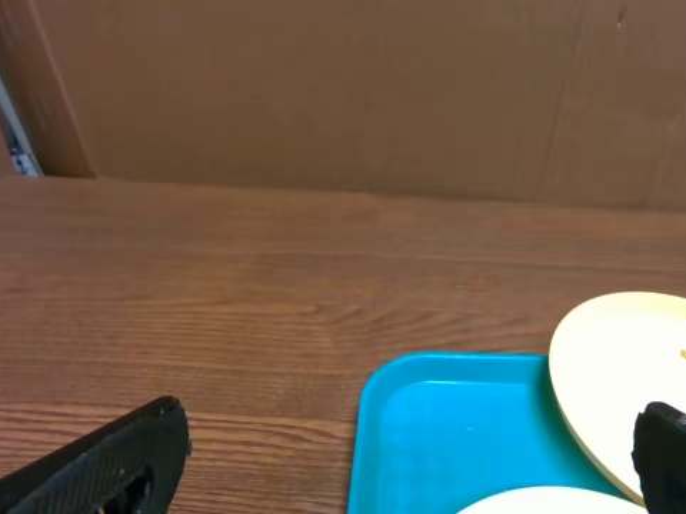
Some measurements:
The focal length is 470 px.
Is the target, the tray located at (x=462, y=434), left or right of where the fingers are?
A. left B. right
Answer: B
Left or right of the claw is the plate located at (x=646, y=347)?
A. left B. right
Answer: B
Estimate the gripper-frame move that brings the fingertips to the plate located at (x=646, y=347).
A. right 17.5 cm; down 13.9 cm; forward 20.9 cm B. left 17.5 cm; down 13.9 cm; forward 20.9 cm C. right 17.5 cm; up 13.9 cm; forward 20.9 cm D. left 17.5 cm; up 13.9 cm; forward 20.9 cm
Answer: A
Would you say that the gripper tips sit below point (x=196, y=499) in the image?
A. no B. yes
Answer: A
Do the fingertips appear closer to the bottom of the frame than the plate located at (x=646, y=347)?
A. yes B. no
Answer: A
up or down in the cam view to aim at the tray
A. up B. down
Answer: B
